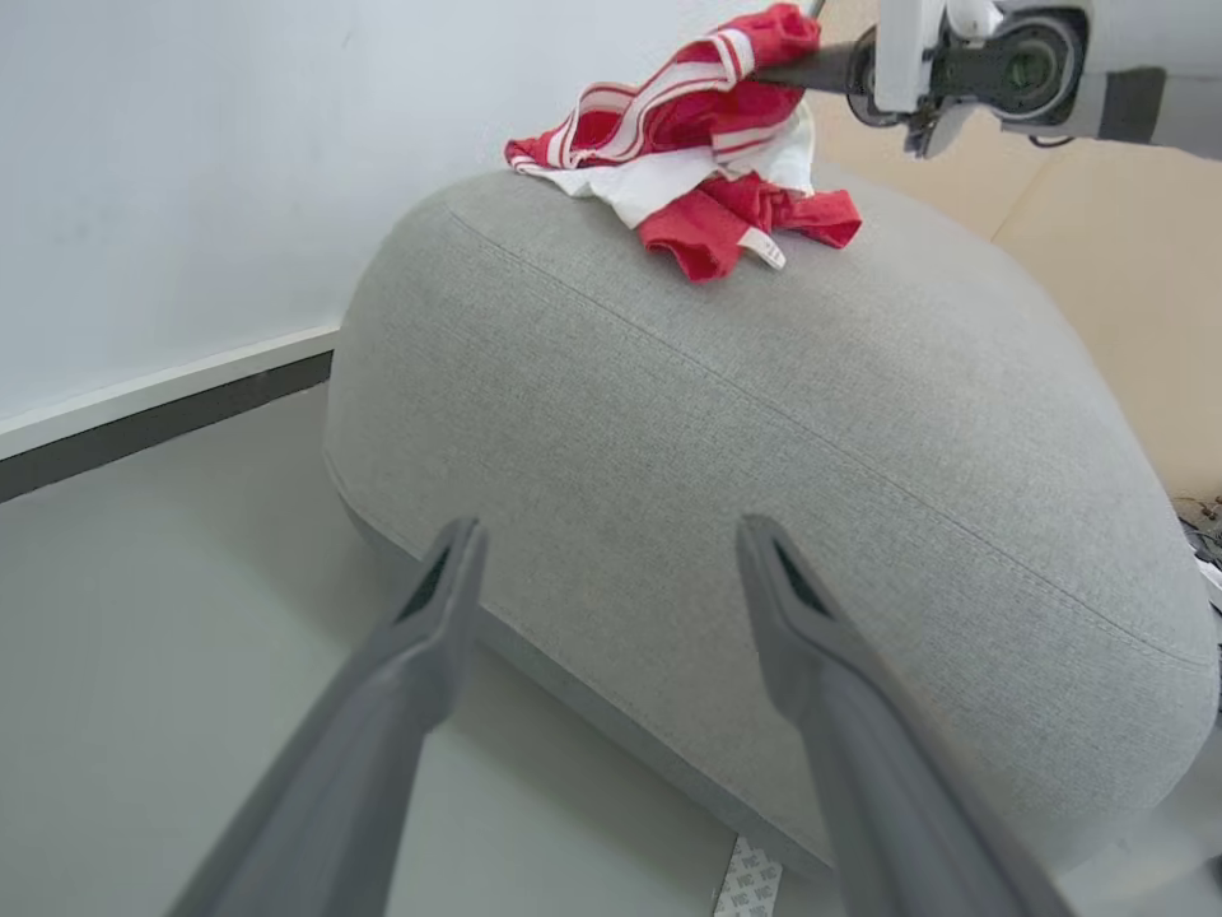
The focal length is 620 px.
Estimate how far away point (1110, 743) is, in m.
0.287
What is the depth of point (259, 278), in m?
0.563
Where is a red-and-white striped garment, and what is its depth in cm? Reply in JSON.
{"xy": [698, 139], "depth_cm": 37.1}
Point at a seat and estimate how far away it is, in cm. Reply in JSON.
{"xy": [800, 419], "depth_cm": 31.1}
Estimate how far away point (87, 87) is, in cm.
36.7
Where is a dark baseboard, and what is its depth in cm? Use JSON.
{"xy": [36, 459], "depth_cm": 47.0}
